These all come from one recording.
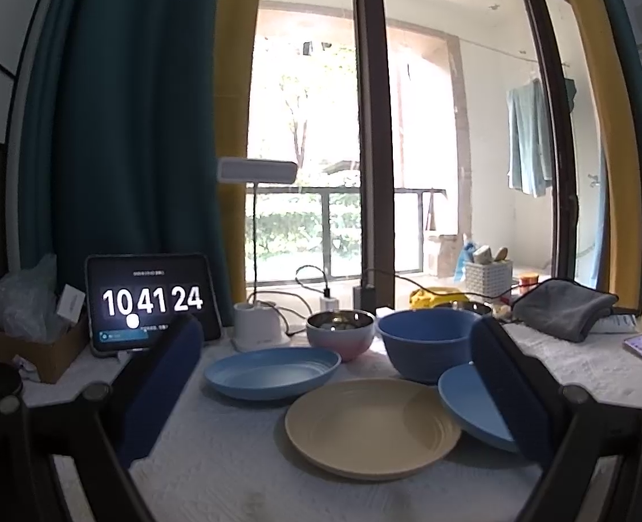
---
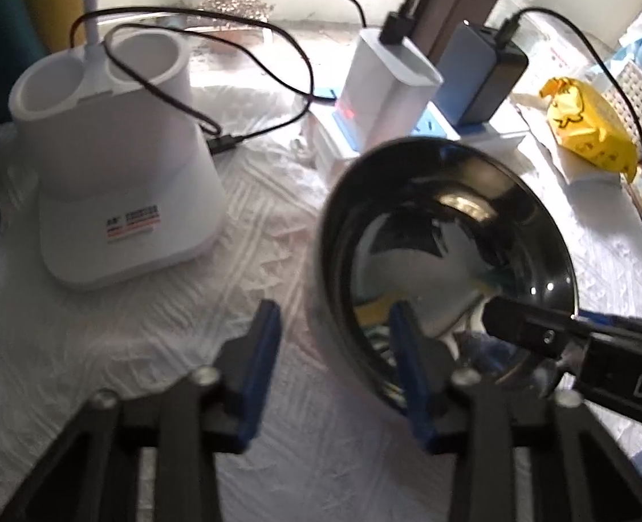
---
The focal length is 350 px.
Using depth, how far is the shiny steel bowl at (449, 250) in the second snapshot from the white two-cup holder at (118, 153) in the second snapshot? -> approx. 15.5 cm
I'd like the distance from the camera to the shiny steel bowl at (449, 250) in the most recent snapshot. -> approx. 15.2 cm
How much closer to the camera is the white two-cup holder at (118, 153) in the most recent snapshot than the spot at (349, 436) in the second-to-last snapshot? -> 22.8 cm
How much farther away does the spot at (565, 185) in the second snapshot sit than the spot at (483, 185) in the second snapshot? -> approx. 11.2 cm
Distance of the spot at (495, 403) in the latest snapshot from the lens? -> approx. 7.0 cm
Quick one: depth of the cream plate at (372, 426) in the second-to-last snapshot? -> approx. 37.6 cm
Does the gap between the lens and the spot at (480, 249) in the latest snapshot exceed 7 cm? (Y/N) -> Y
